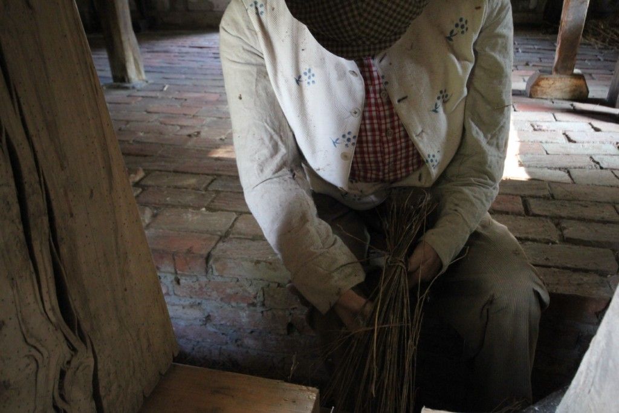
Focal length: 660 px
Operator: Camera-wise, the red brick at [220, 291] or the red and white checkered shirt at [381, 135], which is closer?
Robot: The red and white checkered shirt, it seems.
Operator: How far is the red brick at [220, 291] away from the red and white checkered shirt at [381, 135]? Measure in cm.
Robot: Roughly 60.1 centimeters in a straight line.
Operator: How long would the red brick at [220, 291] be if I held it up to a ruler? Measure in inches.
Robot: 8.7 inches, roughly.
